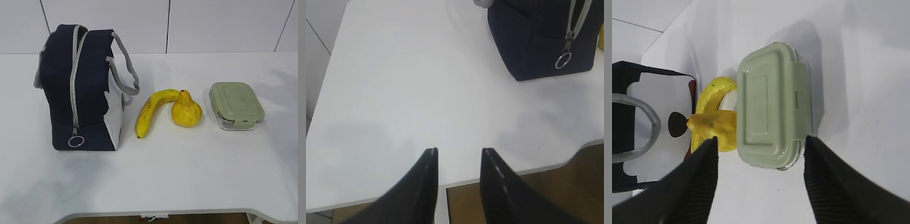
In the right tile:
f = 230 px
How far is the lunch box at pixel <771, 102> displaced sideways from the gripper fingers? I need it in cm. Use signs: + is right. -> 1.4
How far is the pear at pixel <717, 126> from where the fingertips are? I need it in cm. -> 22.6
the depth at the lunch box at pixel <771, 102>? I need it in cm. -> 25.1
